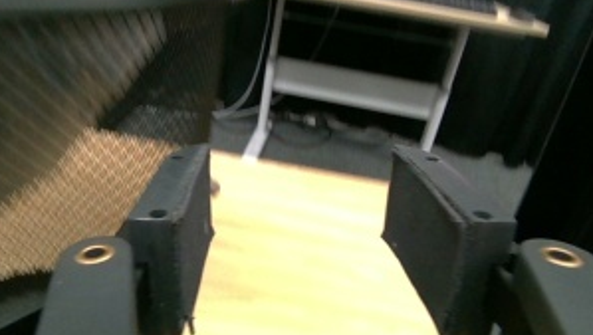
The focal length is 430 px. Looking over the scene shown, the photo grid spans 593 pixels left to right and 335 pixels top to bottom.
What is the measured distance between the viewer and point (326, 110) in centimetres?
226.8

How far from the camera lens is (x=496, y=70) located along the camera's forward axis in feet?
6.593

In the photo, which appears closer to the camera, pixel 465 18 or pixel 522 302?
pixel 522 302

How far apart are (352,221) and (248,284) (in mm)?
155

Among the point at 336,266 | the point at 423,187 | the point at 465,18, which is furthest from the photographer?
the point at 465,18

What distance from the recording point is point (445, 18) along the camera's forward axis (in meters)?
1.346

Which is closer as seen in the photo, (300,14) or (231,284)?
(231,284)

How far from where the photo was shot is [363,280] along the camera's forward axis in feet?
1.357

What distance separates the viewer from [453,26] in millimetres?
1768

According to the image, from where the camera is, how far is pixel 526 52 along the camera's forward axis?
6.404ft

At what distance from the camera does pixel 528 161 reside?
2.192 metres

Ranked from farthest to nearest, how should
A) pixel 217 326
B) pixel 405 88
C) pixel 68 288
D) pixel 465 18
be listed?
1. pixel 405 88
2. pixel 465 18
3. pixel 217 326
4. pixel 68 288

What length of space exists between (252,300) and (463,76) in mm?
1930

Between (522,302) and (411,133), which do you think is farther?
(411,133)

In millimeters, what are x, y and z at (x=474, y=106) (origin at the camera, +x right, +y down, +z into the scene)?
(842, -294, 2101)

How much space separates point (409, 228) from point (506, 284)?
0.024 metres

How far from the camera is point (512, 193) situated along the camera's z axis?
1979 millimetres

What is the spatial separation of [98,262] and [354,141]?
210.1cm

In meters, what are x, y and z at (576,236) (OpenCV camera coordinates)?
(0.773, 0.191, 1.263)

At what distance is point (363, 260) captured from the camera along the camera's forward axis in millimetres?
437

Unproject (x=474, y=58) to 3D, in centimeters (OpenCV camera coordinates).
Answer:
(80.4, -49.6, 199.3)

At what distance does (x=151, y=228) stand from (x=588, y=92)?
4.230 ft

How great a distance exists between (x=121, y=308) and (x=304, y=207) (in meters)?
0.448
